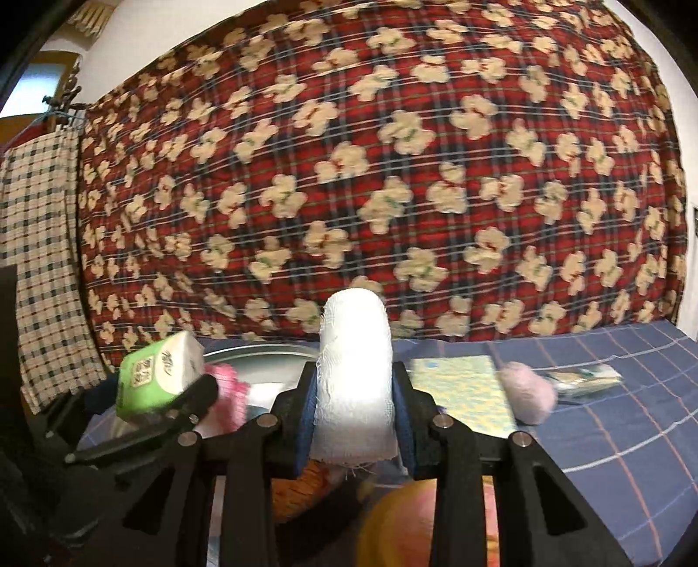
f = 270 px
The pale pink ball, compared to the upright white gauze roll, appears on the right side in the image.
Along the camera's depth axis, the upright white gauze roll relative to the pale pink ball is closer.
